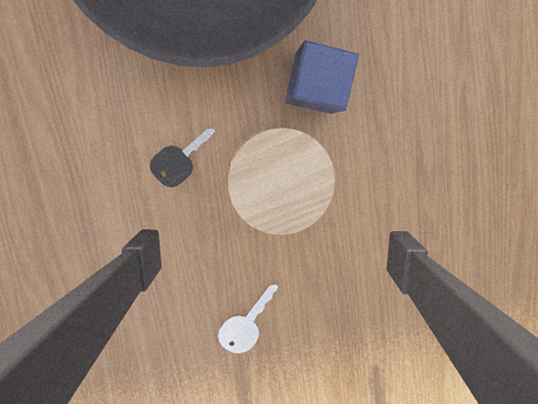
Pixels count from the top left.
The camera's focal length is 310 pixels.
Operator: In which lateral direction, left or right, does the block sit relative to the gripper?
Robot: Right.
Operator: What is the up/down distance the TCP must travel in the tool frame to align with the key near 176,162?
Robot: Up: 1.4 centimetres.
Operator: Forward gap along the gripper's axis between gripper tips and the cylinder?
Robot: Around 5.7 centimetres.
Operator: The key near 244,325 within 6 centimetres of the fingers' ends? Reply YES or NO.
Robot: NO.
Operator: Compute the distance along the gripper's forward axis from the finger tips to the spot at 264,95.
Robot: Around 10.9 centimetres.
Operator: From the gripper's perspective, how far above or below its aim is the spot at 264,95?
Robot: Up: 5.6 centimetres.
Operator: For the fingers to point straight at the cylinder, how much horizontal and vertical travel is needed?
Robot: Right: 0.4 centimetres / up: 1.2 centimetres.
